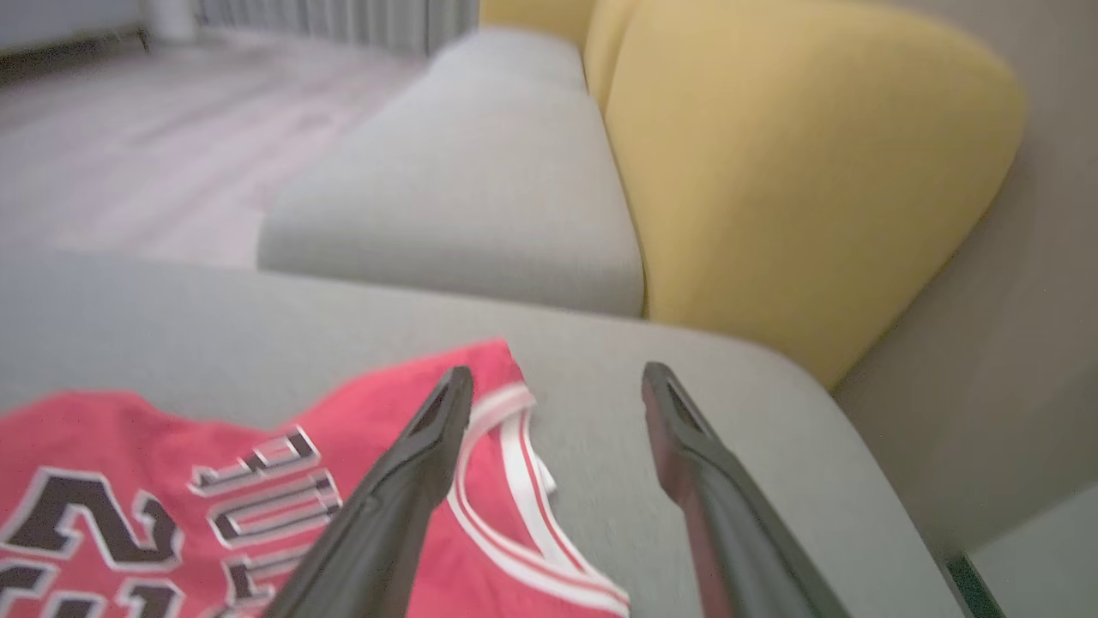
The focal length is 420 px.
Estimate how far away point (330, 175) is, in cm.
63.4
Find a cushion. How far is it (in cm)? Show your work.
Pixel: (463, 200)
Edges: (316, 162), (624, 201)
Size in pixels = sqrt((624 - 316)^2 + (201 - 162)^2) = 310 px
True size ≈ 50.4 cm
Depth = focal length * true size / size in pixels = 420 * 50.4 / 310 = 68.3 cm
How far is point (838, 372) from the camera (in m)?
0.63
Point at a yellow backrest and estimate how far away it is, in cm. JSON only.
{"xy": [813, 118], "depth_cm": 41.4}
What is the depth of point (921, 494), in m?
0.54
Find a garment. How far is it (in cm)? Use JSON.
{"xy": [165, 509], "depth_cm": 20.5}
